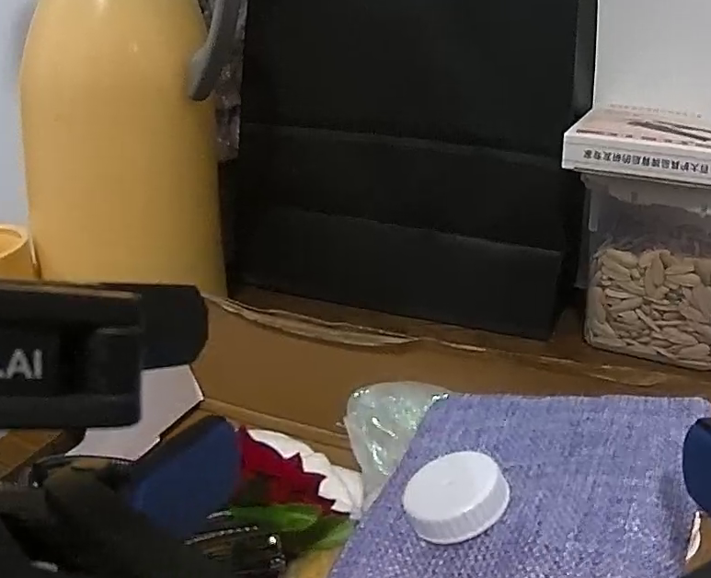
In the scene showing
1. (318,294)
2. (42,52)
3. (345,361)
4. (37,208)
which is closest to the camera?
(345,361)

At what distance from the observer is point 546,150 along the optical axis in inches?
16.34

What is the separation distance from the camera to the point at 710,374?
40.1 cm

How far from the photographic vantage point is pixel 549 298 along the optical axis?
443 mm

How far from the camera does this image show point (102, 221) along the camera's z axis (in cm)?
41.1

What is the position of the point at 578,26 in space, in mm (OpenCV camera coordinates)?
(132, -161, 380)

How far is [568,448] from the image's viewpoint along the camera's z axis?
18.9 centimetres

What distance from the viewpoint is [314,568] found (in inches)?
7.54

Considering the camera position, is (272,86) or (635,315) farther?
(272,86)

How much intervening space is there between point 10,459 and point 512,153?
1.115ft

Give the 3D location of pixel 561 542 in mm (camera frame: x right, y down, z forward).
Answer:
(50, 65, 160)

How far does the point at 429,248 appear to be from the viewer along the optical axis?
0.474 meters

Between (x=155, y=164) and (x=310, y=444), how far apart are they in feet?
0.651

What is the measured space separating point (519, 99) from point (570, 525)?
0.313 meters

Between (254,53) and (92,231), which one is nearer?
(92,231)

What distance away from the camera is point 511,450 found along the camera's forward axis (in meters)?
0.198

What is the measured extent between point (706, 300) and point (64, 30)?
43.6 cm

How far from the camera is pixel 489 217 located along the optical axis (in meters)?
0.447

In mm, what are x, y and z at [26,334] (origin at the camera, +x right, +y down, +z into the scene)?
(-52, 7, 99)

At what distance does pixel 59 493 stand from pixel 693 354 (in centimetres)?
41.0

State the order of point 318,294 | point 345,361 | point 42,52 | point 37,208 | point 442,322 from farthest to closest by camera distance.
point 318,294 > point 442,322 > point 37,208 > point 42,52 > point 345,361

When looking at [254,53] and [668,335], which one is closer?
[668,335]

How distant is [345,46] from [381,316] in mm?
196
